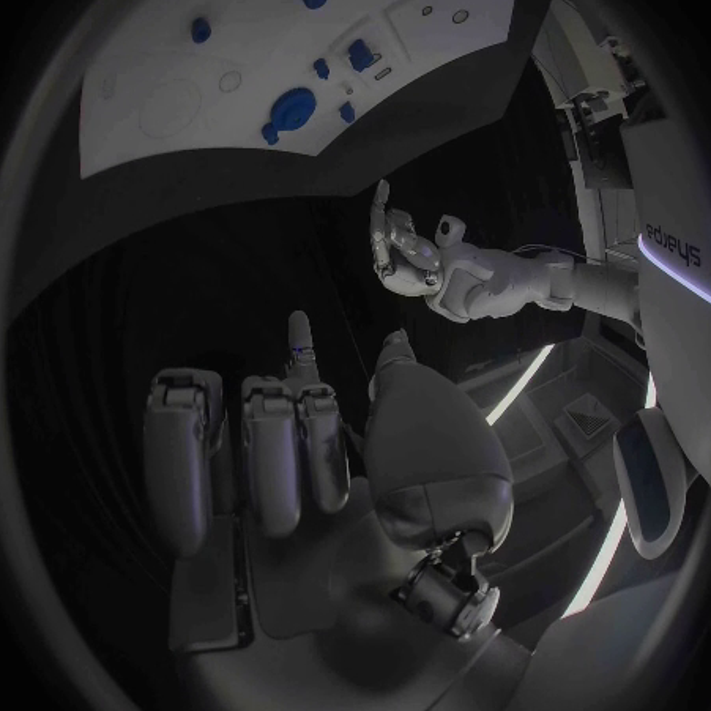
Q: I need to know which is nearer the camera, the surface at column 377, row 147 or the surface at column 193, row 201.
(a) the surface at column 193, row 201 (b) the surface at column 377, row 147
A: a
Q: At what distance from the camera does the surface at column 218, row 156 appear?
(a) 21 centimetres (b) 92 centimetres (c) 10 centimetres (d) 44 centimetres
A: a
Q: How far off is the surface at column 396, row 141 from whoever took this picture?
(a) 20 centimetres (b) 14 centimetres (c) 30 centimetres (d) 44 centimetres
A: d
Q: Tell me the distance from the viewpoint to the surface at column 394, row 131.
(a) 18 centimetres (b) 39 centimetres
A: b
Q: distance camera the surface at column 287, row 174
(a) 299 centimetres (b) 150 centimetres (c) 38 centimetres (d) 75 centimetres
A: c
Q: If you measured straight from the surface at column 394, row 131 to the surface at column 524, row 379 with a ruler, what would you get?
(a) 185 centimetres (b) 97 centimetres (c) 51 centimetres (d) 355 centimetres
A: a
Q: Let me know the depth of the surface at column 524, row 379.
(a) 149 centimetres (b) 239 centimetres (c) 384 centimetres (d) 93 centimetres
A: a
